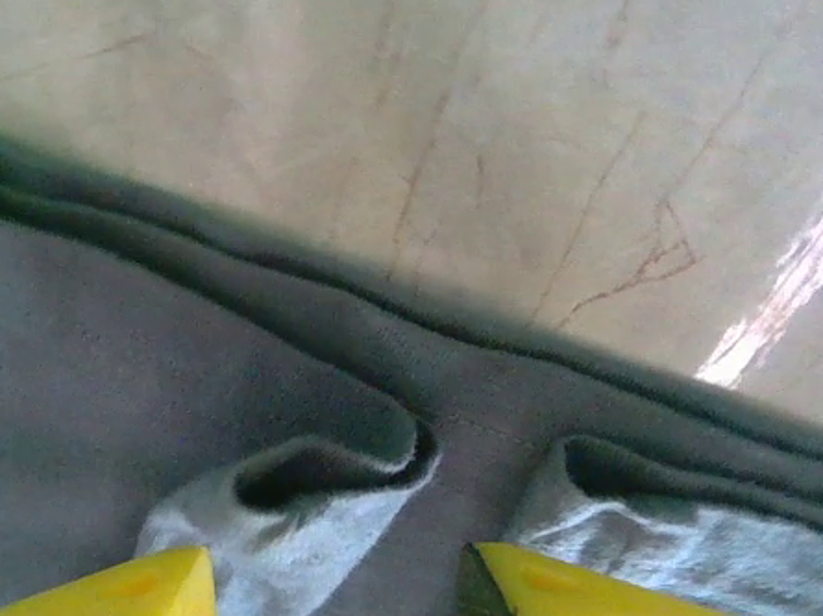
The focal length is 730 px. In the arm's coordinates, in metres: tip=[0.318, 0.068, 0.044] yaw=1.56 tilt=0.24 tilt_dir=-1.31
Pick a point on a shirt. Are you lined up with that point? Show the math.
Shirt: at (206, 248)
Going straight down, the gripper lands at: (358, 501)
Offset right in the image ≈ -0.025 m
Offset up in the image ≈ 0.031 m
Image right, in the arm's axes = (cos(yaw), sin(yaw)) = (cos(1.56), sin(1.56)) = (0.011, 1.000)
Image up, in the arm's axes = (-sin(yaw), cos(yaw)) = (-1.000, 0.011)
Move = offset right × image right + offset up × image up = -0.025 × (0.011, 1.000) + 0.031 × (-1.000, 0.011) = (-0.031, -0.025) m
New position = tip + move = (0.318, 0.068) + (-0.031, -0.025) = (0.287, 0.043) m
Length of the move = √((-0.031)² + (-0.025)²) = 0.040 m
Lined up (within 0.02 m)? 0.040 ≥ 0.02, so no
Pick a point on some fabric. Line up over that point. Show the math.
Fabric: at (313, 472)
Going straight down, the gripper lands at: (358, 501)
Offset right in the image ≈ -0.007 m
Offset up in the image ≈ 0.003 m
Image right, in the arm's axes = (cos(yaw), sin(yaw)) = (cos(1.56), sin(1.56)) = (0.011, 1.000)
Image up, in the arm's axes = (-sin(yaw), cos(yaw)) = (-1.000, 0.011)
Move = offset right × image right + offset up × image up = -0.007 × (0.011, 1.000) + 0.003 × (-1.000, 0.011) = (-0.003, -0.007) m
New position = tip + move = (0.318, 0.068) + (-0.003, -0.007) = (0.315, 0.061) m
Length of the move = √((-0.003)² + (-0.007)²) = 0.008 m
Already lined up (within 0.02 m)? 0.008 < 0.02, so yes
